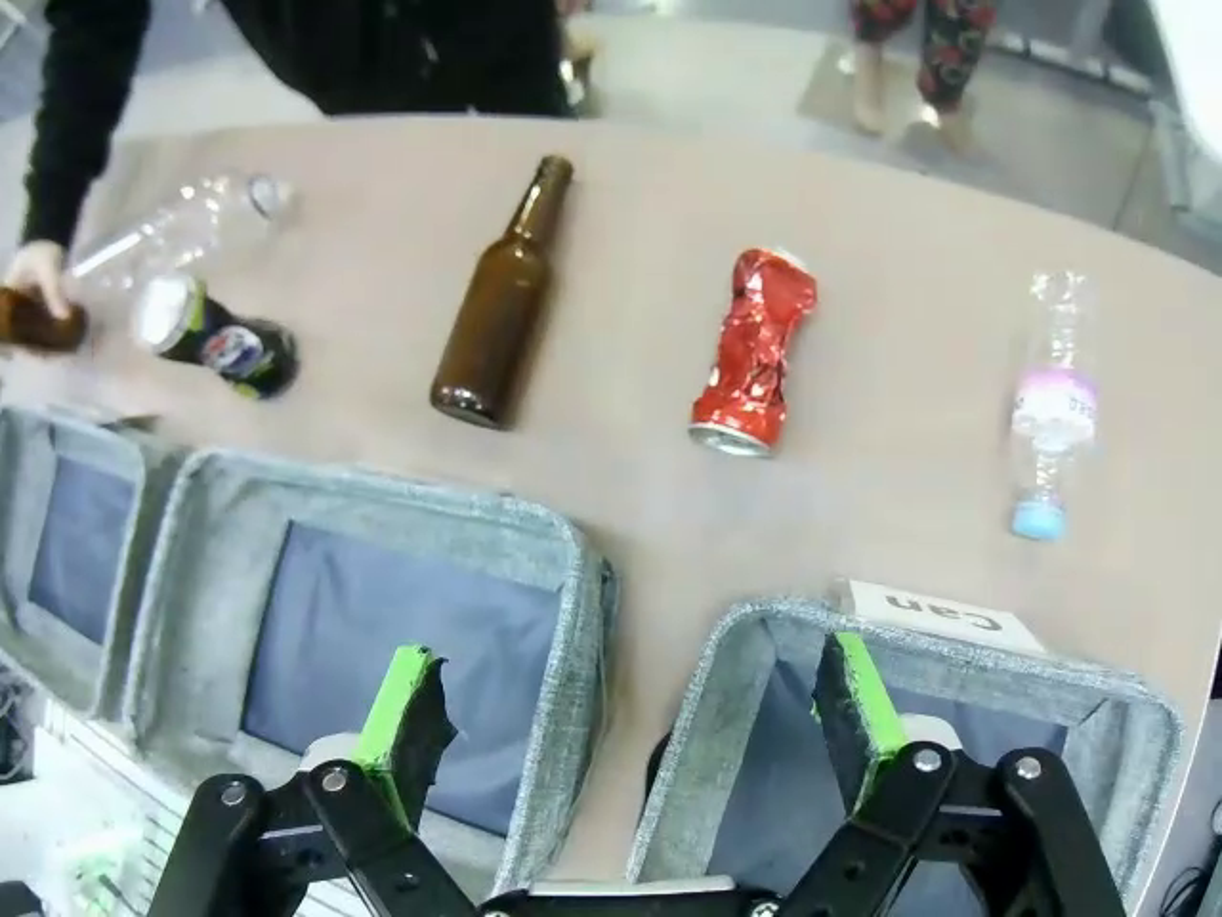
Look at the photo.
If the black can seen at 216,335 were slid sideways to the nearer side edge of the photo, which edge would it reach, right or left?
left
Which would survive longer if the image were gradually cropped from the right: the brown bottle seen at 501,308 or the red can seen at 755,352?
the brown bottle
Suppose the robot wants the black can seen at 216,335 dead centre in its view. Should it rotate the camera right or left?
left
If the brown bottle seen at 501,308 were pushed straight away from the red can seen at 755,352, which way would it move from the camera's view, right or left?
left
